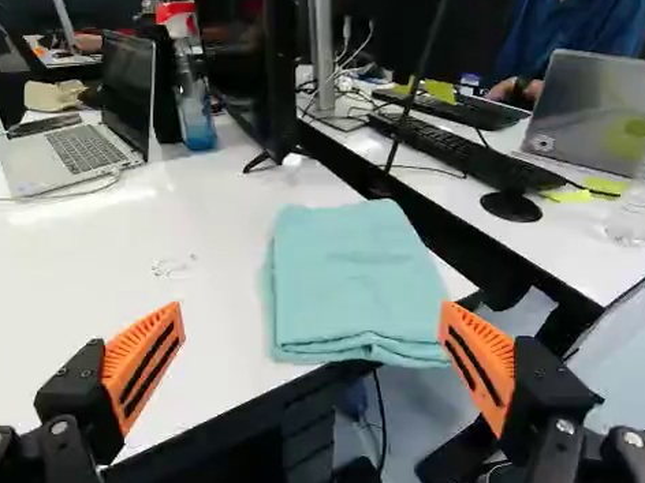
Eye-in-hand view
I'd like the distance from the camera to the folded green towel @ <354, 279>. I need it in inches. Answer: 15.2in.
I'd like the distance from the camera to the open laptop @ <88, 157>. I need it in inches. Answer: 26.1in.
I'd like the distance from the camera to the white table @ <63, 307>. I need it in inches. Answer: 14.4in.
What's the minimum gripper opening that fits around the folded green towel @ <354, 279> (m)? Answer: 0.214m.
